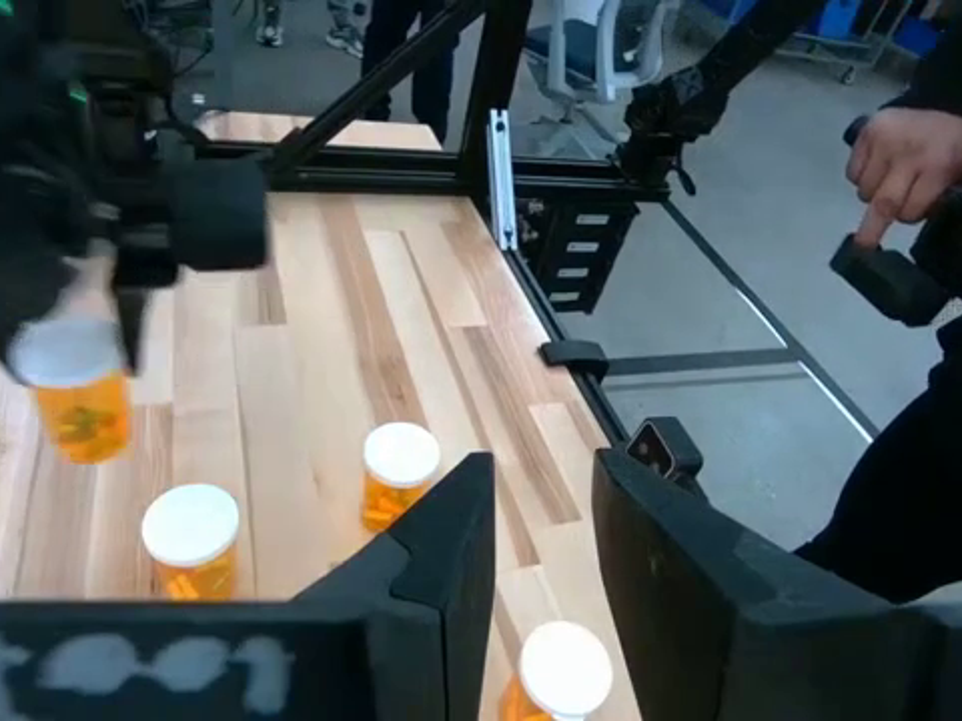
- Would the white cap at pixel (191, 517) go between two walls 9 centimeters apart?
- Yes
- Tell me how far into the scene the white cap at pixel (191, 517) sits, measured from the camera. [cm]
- 32.8 centimeters
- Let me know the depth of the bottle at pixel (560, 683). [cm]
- 30.9 centimeters
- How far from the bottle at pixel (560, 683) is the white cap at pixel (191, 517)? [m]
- 0.201 meters
